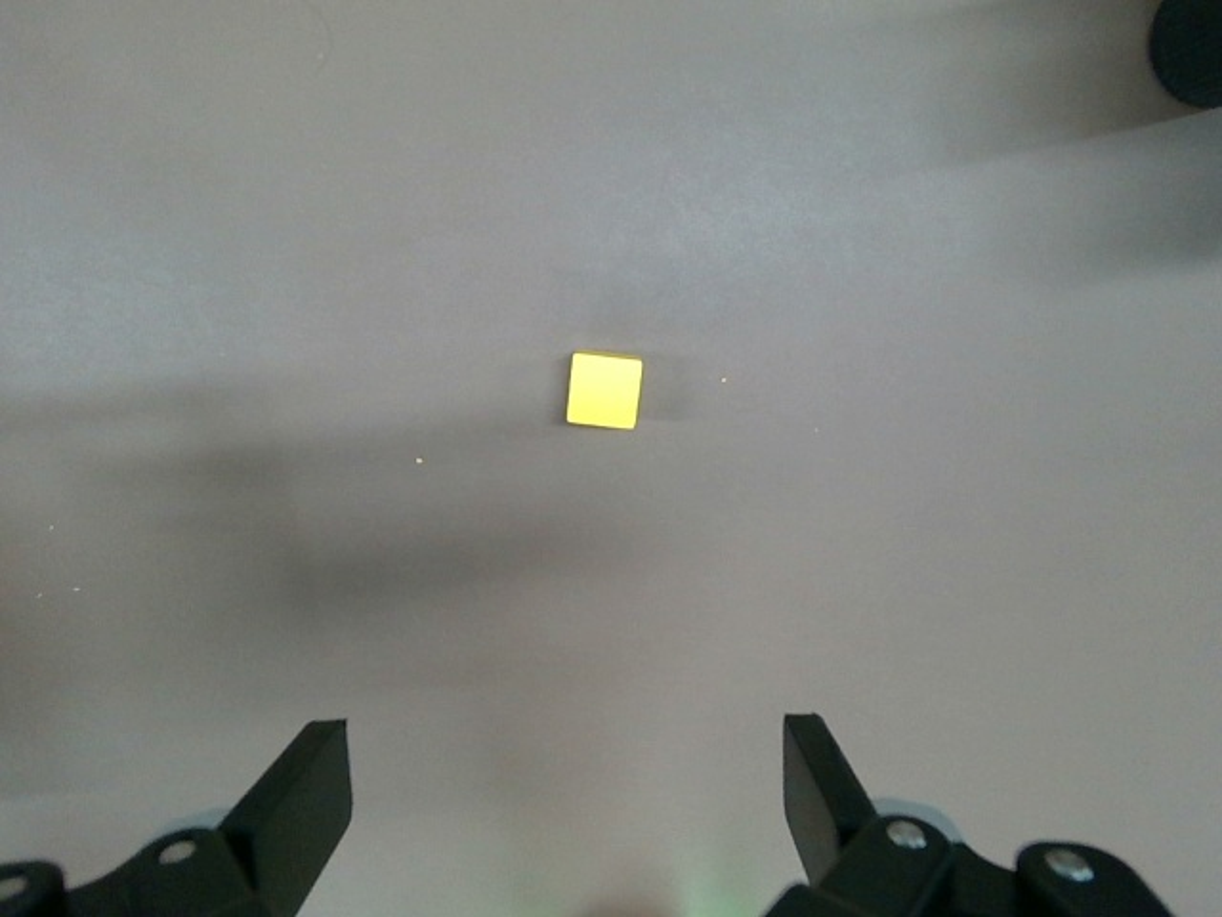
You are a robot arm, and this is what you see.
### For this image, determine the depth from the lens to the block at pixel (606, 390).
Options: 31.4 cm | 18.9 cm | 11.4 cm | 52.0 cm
52.0 cm

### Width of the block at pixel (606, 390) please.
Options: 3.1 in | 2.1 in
2.1 in

